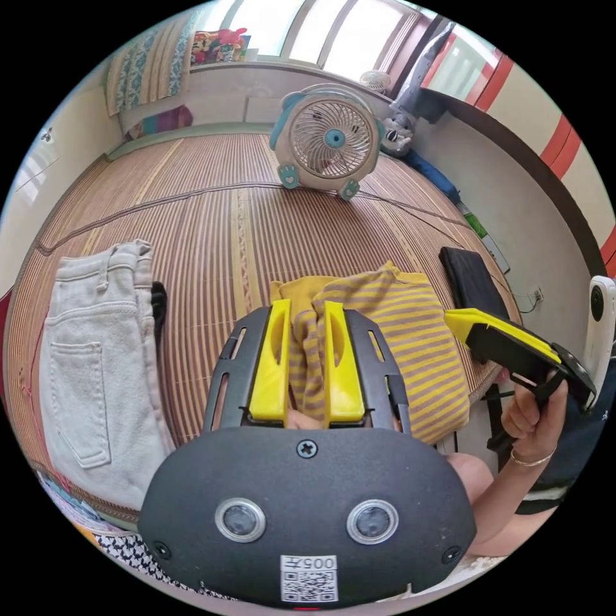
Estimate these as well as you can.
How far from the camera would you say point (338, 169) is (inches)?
About 14.9 inches
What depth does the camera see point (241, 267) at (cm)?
About 27.5 centimeters
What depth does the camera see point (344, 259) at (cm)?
About 34.5 centimeters
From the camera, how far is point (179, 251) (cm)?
About 26.2 centimeters
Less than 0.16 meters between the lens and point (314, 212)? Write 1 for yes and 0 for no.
0
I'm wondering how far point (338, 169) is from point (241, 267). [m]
About 0.364 meters
